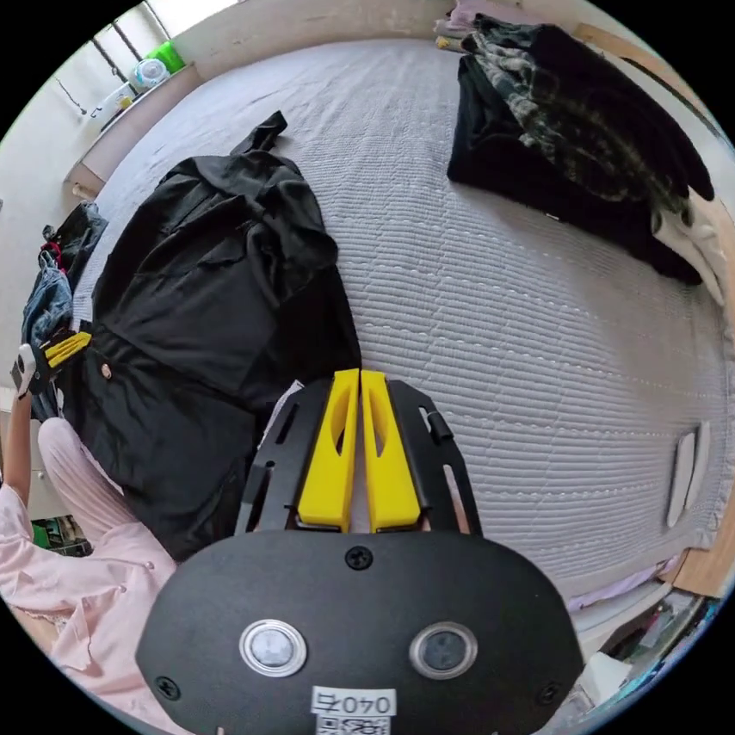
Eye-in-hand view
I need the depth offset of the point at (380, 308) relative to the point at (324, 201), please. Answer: -4 cm
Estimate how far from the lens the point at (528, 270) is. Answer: 23 cm
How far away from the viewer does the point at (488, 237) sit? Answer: 24 cm
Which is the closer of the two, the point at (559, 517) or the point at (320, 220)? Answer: the point at (559, 517)
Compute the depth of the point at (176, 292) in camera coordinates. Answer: 27 cm
